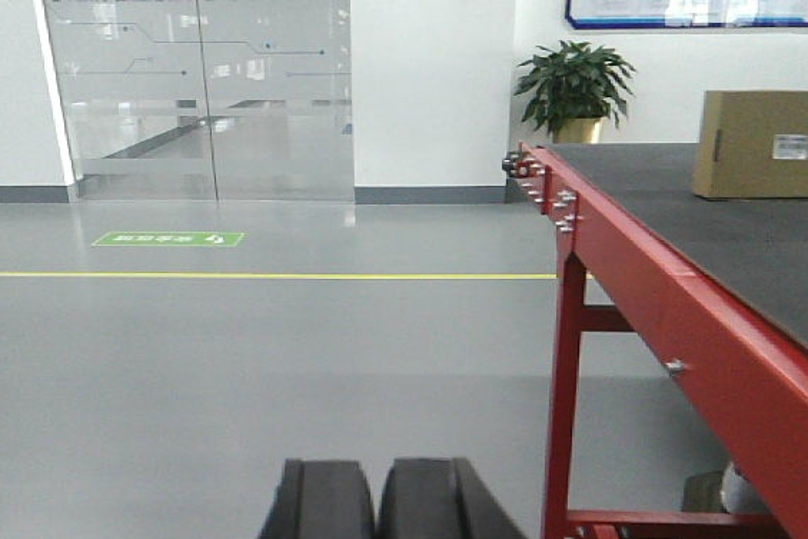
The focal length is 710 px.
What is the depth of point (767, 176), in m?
1.014
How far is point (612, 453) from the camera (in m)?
1.773
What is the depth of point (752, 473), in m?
0.538
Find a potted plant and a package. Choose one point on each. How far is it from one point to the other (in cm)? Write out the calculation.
Potted plant: pixel (572, 80), depth ≈ 389.9 cm
Package: pixel (761, 143), depth ≈ 100.1 cm
Gap across the image ≈ 119.4 cm
Depth gap = 389.9 − 100.1 = 289.8 cm
Straight-line distance = √(gap across the image² + depth gap²) = √(119.4² + 289.8²) = 313.4 cm
